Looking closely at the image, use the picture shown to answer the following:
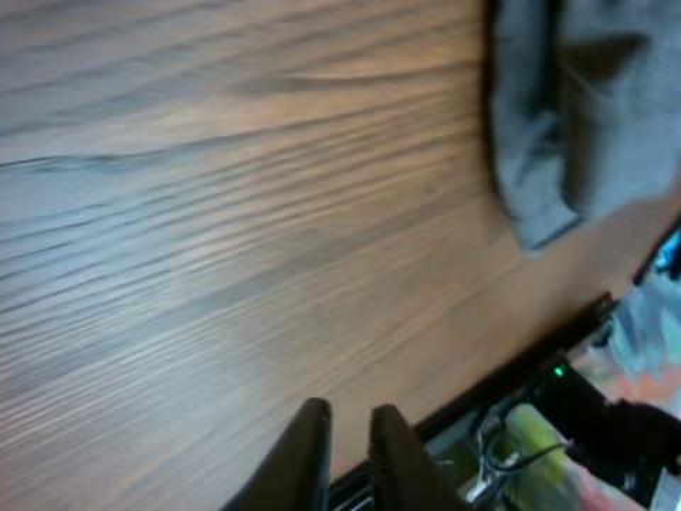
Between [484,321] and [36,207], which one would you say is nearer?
[36,207]

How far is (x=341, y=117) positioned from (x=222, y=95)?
0.136ft

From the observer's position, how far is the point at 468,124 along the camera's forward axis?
0.616 feet

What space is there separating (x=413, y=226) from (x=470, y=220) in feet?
0.146

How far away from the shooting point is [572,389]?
465 millimetres

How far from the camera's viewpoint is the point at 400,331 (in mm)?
279

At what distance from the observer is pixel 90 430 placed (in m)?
0.174

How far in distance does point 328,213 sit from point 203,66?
0.241 ft

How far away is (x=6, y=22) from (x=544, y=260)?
345mm

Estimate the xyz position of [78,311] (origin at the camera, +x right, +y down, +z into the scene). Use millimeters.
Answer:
(-77, 17, 138)

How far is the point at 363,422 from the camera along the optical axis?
0.346 meters

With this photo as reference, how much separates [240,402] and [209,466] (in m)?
0.052

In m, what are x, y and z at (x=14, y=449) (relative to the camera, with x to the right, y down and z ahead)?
(-0.111, 0.066, 0.159)

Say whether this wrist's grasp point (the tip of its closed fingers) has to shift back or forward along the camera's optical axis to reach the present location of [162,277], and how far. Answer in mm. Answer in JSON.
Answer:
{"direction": "forward", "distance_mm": 52}

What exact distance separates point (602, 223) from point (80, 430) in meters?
0.385

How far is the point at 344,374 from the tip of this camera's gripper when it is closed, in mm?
180

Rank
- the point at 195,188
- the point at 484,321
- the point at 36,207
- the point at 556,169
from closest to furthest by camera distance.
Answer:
the point at 36,207 → the point at 195,188 → the point at 556,169 → the point at 484,321

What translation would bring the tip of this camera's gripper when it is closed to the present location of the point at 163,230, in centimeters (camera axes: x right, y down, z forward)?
(-5.4, -4.1, 4.2)

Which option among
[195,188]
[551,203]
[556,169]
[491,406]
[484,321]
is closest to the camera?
[195,188]

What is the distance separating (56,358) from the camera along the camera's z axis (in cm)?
14.4

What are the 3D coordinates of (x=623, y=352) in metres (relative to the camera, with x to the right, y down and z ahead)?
(0.672, 0.231, 1.067)

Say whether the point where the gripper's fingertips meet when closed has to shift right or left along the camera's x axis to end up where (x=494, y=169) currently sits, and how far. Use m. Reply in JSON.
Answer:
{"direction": "right", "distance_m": 0.073}

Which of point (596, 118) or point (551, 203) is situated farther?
point (551, 203)

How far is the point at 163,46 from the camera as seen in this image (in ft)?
0.345

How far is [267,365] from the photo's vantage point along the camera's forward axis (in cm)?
21.7

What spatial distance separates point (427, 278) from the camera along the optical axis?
10.07 inches

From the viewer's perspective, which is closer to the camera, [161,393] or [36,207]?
[36,207]
